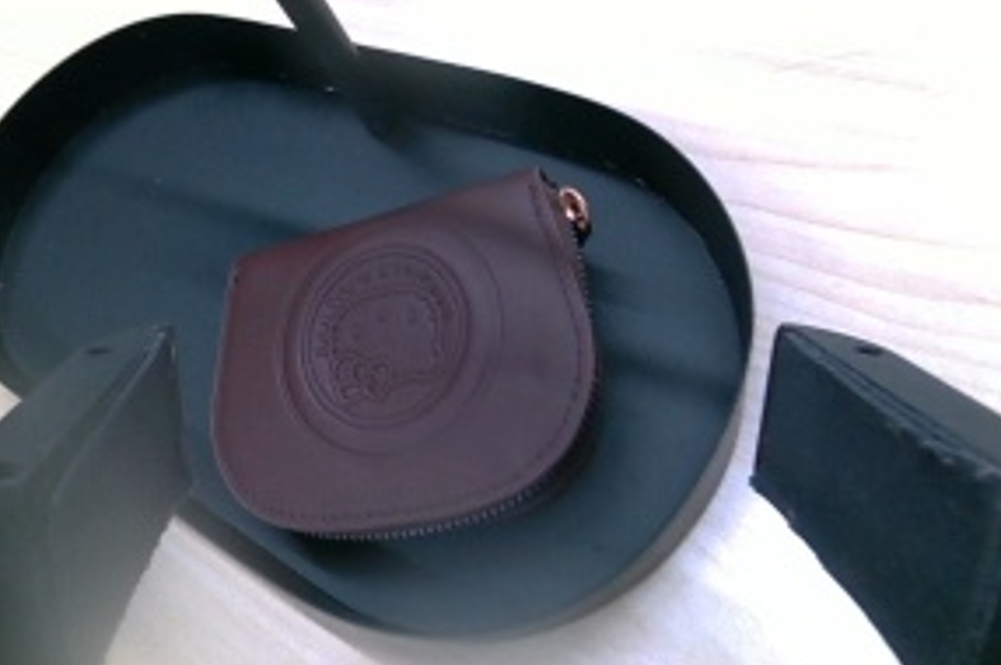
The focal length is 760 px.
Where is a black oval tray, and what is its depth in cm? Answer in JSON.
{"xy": [183, 152], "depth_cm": 30.5}
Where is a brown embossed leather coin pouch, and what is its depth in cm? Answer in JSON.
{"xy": [411, 358], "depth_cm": 19.0}
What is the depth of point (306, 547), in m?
0.213
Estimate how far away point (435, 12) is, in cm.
29.1
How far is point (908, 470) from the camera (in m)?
0.073
